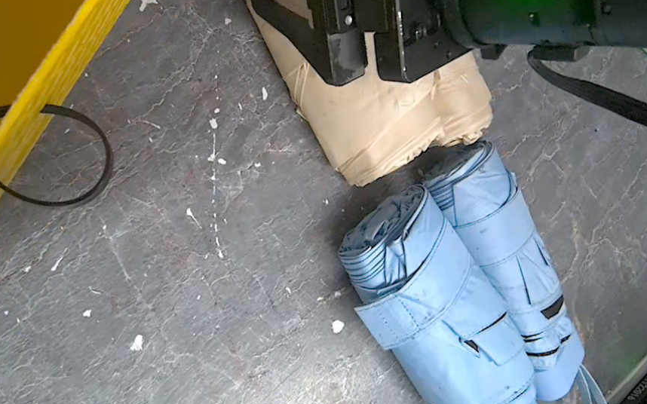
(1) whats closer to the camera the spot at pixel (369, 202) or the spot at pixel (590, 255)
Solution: the spot at pixel (369, 202)
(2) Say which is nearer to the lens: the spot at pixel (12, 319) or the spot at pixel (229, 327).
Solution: the spot at pixel (12, 319)
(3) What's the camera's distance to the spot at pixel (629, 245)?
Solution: roughly 0.446 m
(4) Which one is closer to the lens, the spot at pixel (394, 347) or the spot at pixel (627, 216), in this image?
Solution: the spot at pixel (394, 347)
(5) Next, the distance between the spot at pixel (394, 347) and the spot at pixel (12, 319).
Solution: roughly 0.195 m
